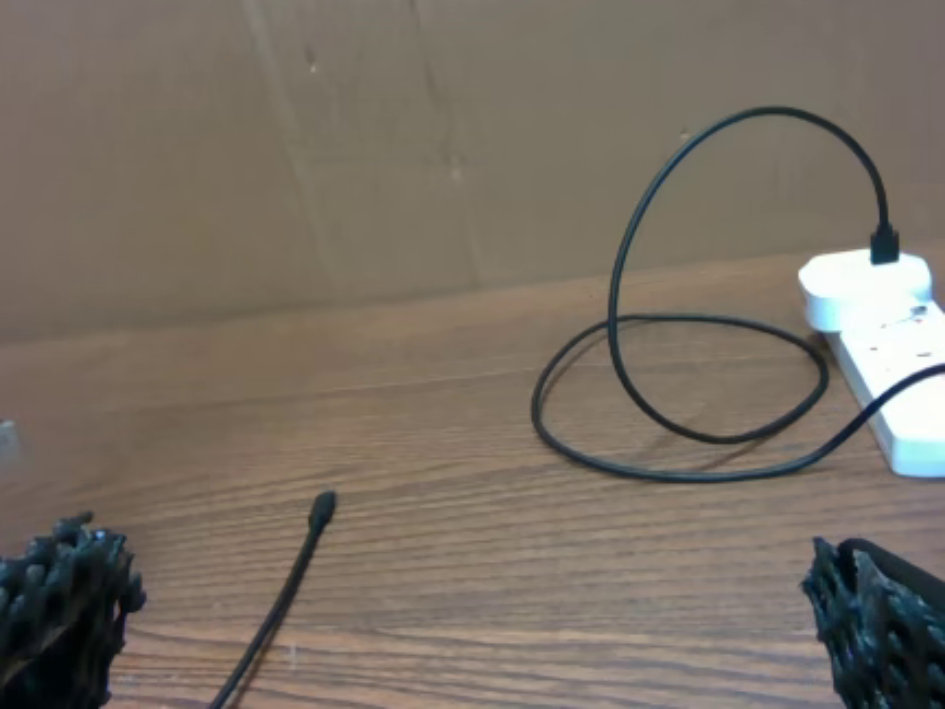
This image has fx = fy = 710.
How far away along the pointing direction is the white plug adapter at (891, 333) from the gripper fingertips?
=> To be level with the white plug adapter at (891, 333), the gripper must still advance 28.8 cm.
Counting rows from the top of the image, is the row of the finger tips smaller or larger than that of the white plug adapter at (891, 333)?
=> The row number is larger for the finger tips.
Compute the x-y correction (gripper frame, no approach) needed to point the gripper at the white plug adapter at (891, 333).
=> To line the gripper up with the white plug adapter at (891, 333) in its own frame, it should move 22.8 cm to the right and 10.6 cm down.
